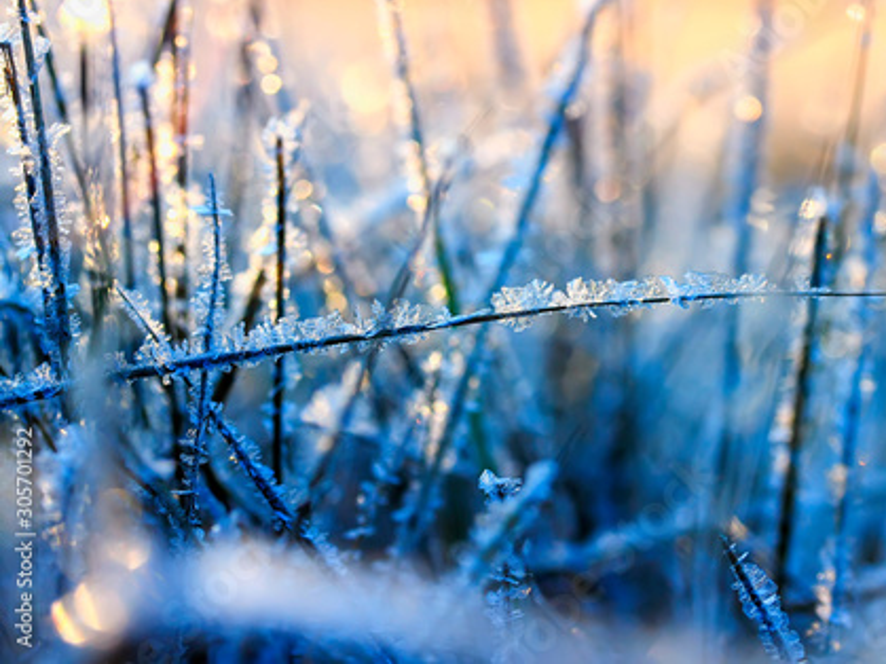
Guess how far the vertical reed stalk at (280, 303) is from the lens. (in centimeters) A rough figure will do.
11

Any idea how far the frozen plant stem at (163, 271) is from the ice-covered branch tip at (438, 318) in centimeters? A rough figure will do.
3

